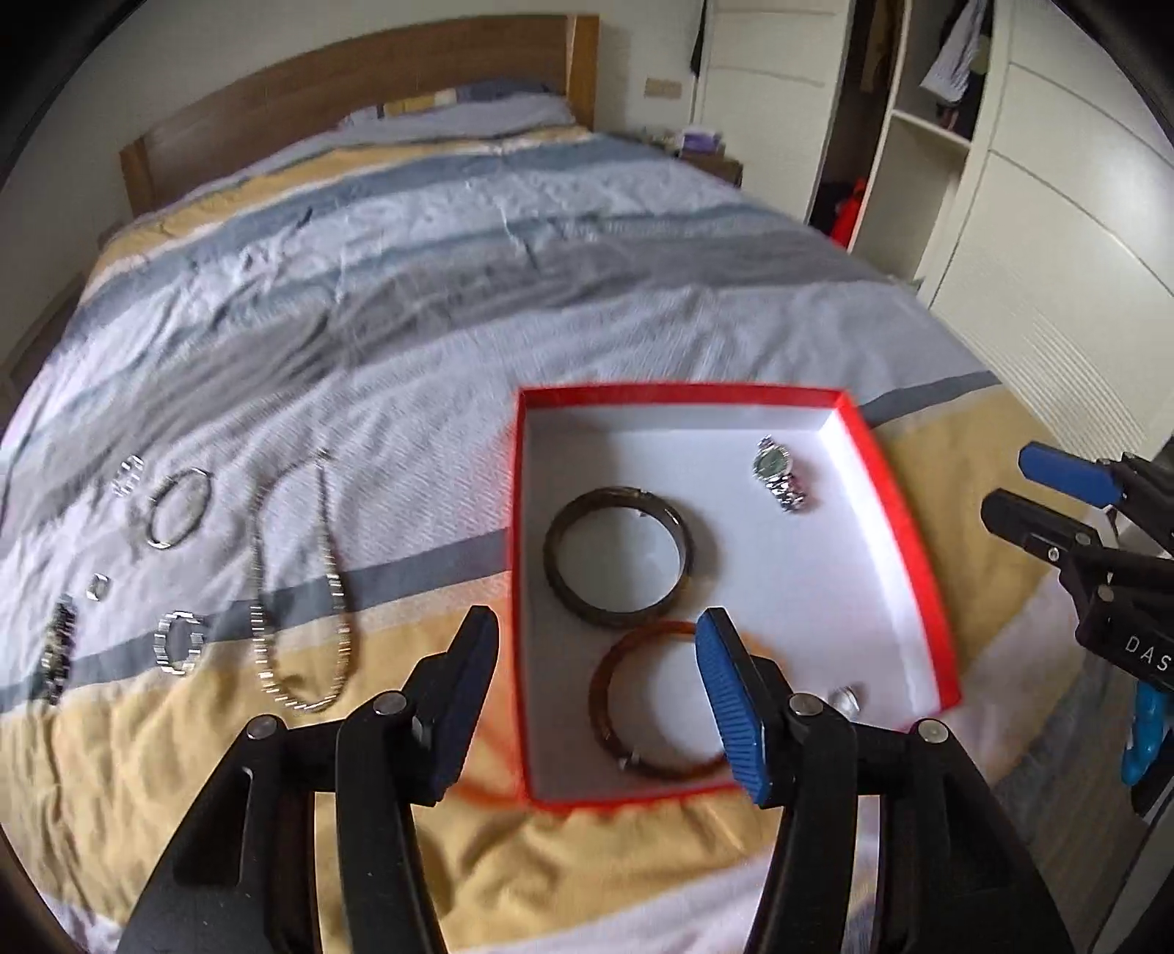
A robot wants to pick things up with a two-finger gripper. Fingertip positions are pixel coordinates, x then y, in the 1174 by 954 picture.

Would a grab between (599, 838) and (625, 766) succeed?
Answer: Yes

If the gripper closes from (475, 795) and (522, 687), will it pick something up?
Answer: No

